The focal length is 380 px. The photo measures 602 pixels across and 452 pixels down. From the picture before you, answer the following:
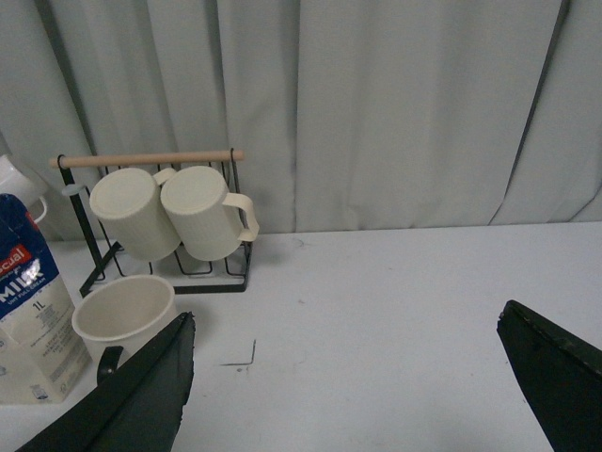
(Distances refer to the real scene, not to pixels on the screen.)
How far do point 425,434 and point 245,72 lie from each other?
0.445 m

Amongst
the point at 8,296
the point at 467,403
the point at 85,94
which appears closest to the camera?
the point at 8,296

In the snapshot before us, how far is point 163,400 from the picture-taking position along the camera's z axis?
3.16 inches

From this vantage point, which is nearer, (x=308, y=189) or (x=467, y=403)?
(x=467, y=403)

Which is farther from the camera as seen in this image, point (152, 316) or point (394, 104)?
point (394, 104)

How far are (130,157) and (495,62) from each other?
1.578 ft

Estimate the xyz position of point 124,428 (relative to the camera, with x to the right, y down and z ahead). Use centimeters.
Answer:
(-3.2, 3.6, 6.7)

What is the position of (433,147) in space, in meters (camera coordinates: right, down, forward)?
(0.194, -0.123, 0.551)

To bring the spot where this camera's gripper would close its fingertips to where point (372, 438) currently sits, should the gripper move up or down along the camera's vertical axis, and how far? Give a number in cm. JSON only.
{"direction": "down", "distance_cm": 16.5}

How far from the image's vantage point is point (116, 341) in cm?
32.9

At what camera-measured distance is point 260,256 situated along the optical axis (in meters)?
0.588

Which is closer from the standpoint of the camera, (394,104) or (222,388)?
(222,388)

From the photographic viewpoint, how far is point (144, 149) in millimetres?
530

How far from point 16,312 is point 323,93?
0.409m

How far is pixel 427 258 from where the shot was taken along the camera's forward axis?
1.884 feet

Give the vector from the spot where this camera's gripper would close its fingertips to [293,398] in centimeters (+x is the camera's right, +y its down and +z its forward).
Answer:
(-1.6, 14.5, 27.2)

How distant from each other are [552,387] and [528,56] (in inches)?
20.49

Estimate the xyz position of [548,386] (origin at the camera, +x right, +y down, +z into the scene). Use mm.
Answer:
(55, 34, 82)

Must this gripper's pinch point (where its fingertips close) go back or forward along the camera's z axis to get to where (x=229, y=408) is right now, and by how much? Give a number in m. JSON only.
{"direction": "forward", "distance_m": 0.265}

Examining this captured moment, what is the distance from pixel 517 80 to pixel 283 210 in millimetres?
376

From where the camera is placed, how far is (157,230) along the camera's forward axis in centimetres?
44.3

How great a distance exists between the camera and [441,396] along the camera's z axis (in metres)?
0.370

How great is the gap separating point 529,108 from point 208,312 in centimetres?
51.2

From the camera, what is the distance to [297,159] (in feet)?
1.804

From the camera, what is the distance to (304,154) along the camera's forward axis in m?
0.545

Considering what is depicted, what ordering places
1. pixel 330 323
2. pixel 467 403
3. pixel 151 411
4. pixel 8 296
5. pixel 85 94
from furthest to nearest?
pixel 85 94
pixel 330 323
pixel 467 403
pixel 8 296
pixel 151 411

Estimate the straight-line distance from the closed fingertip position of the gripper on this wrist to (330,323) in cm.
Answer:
37.2
